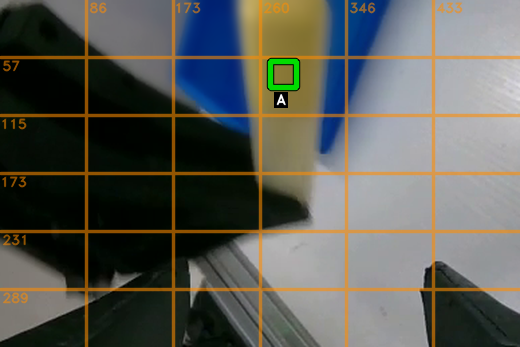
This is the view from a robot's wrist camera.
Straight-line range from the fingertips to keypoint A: 0.057 m.
